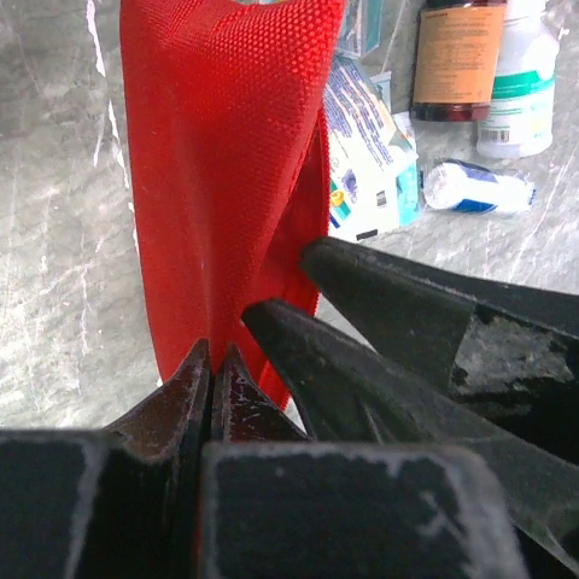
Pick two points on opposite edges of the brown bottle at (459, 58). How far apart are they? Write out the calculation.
Physical span ≈ 4.3 cm
Opposite edges: (417, 54), (495, 63)
Apparent span = √((495 - 417)² + (63 - 54)²) = 79 px
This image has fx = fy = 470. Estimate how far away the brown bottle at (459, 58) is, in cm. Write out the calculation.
Depth = focal length × physical span / apparent span = 470 × 4.3 / 79 = 25.6 cm
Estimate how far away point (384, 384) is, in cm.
10.1
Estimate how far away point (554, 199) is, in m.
0.41
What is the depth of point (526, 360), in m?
0.11
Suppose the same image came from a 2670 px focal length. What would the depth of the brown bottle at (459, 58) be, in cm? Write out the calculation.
Depth = focal length × physical span / apparent span = 2670 × 4.3 / 79 = 145.3 cm
